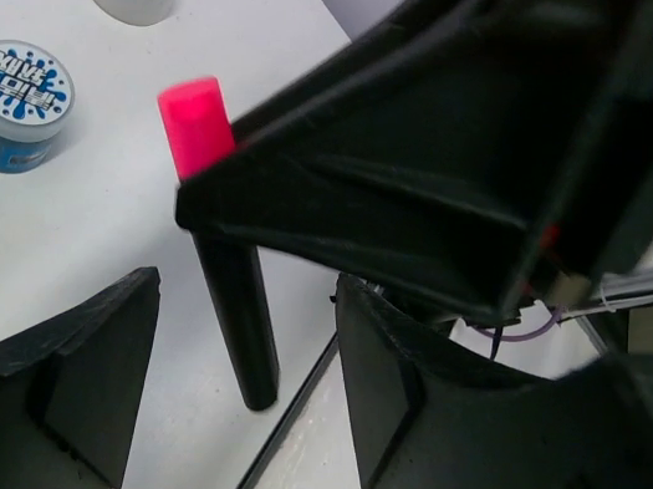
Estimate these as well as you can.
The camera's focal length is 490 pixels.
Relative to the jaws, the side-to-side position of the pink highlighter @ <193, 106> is 1.0 centimeters left.
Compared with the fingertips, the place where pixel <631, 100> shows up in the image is higher.
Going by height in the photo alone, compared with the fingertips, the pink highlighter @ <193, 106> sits higher.
